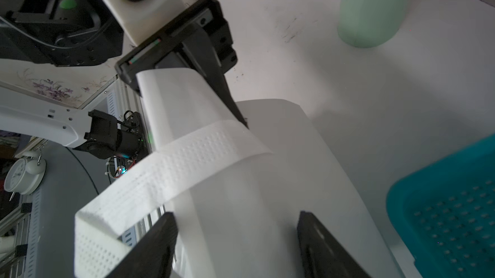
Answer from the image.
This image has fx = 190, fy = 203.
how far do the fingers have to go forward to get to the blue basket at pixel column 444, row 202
11.9 cm.
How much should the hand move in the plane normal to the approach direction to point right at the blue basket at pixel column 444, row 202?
Right 28.5 cm, then down 12.7 cm.
